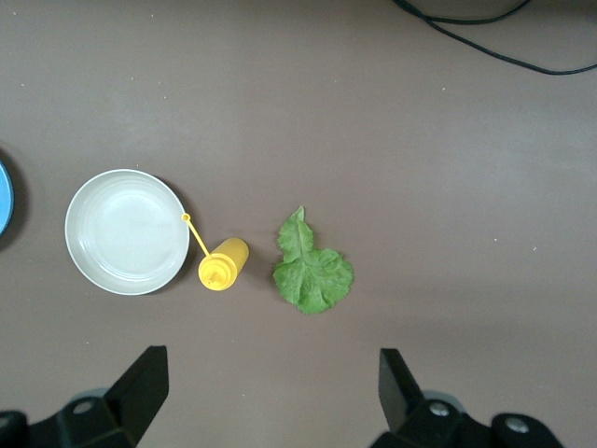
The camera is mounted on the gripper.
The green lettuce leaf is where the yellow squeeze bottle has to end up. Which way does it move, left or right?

right

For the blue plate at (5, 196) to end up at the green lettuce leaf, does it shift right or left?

right

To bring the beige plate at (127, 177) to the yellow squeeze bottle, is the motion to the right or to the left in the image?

right

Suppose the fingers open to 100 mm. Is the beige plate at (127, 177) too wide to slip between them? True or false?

true

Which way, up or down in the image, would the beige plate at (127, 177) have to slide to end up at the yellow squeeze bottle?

down

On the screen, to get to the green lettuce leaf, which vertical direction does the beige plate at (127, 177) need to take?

down

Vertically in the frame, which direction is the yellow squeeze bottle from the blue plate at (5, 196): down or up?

down

